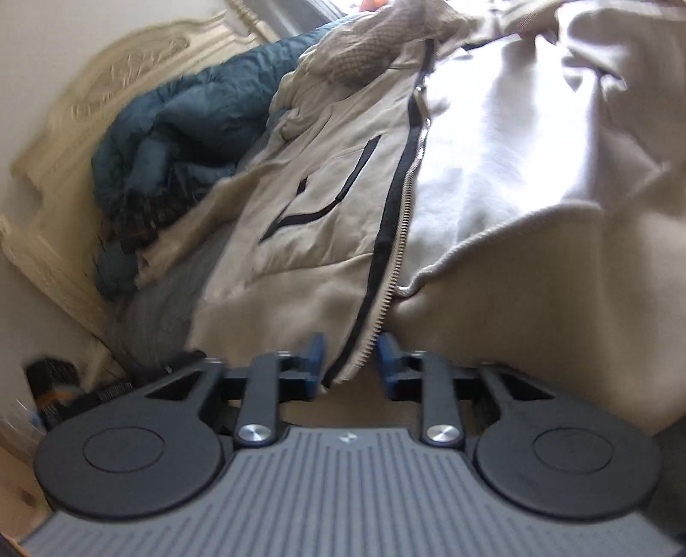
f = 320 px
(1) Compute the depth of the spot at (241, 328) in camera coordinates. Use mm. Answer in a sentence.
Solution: The range from the camera to the spot at (241, 328) is 233 mm.
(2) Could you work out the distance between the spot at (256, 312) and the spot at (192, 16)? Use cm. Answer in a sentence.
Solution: A string stretched from the spot at (256, 312) to the spot at (192, 16) would measure 190 cm.
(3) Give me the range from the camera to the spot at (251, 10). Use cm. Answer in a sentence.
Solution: The z-distance from the camera to the spot at (251, 10) is 155 cm.
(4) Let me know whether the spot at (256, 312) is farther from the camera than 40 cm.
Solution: no
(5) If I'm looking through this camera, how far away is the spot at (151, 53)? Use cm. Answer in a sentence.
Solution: Seen from the camera, the spot at (151, 53) lies at a depth of 104 cm.
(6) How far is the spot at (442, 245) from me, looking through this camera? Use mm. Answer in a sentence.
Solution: From the viewpoint of this photo, the spot at (442, 245) is 149 mm away.
